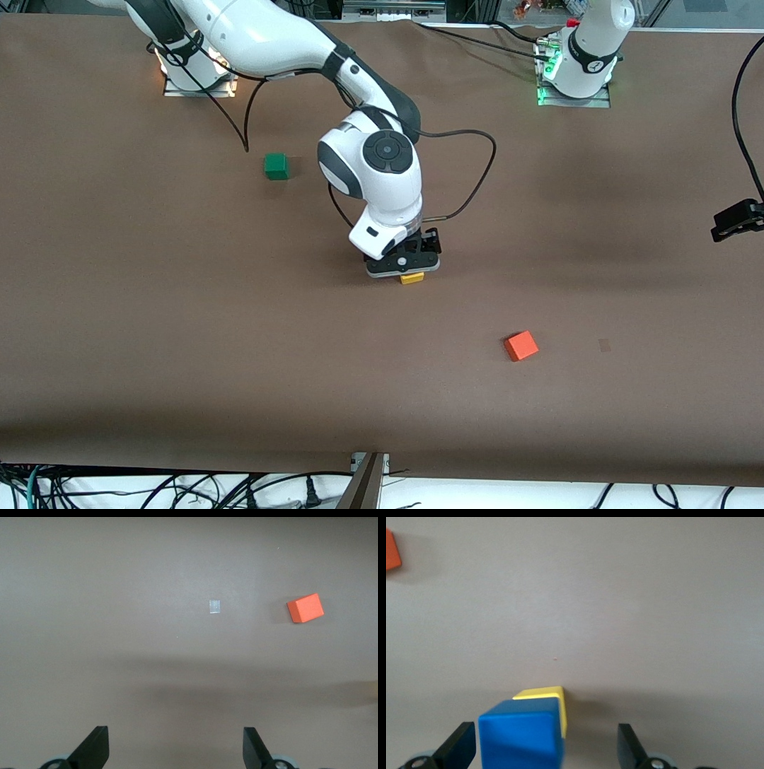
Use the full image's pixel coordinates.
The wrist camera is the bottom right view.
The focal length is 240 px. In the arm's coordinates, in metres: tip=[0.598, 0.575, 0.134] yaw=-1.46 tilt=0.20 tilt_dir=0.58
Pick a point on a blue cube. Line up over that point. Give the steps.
Blue cube: pixel (521, 751)
Where the gripper would land: (549, 729)
Error right in the image: about -0.016 m
Error up in the image: about -0.009 m
Image right, in the arm's axes = (cos(yaw), sin(yaw)) = (cos(-1.46), sin(-1.46)) = (0.111, -0.994)
Image up, in the arm's axes = (-sin(yaw), cos(yaw)) = (0.994, 0.111)
Move = error right * image right + error up * image up = -0.016 * (0.111, -0.994) + (-0.009) * (0.994, 0.111) = (-0.011, 0.015) m
Target = tip + move = (0.598, 0.575) + (-0.011, 0.015) = (0.587, 0.590) m
Distance to move = sqrt((-0.011)^2 + 0.015^2) = 0.019 m
Lined up already (within 0.02 m)? 0.019 < 0.02, so yes
